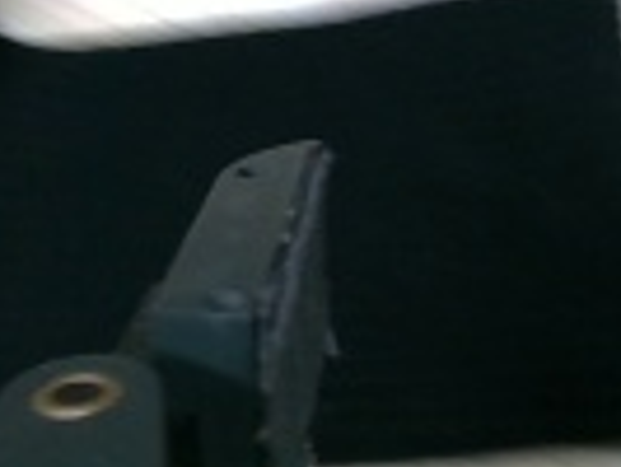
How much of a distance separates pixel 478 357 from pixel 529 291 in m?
0.01

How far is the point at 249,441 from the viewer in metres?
0.07

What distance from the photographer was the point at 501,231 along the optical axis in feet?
0.50

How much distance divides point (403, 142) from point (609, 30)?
38 millimetres

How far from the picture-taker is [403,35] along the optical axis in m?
0.16

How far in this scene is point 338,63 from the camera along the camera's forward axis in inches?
6.47

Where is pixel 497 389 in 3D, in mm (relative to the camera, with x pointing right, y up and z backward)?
(27, -23, -147)

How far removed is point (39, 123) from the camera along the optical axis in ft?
0.54

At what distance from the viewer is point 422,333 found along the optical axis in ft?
0.50

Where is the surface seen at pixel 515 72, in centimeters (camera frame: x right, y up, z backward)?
(3.3, 2.6, -15.9)

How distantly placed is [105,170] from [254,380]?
0.312ft

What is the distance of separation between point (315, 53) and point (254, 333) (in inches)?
3.89

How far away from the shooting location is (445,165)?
0.510ft

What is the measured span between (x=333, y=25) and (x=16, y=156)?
0.06m

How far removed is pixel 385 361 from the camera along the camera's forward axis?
0.15m

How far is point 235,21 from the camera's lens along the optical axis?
0.17 meters

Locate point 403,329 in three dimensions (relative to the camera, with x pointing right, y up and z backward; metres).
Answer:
(0.014, -0.014, -0.152)
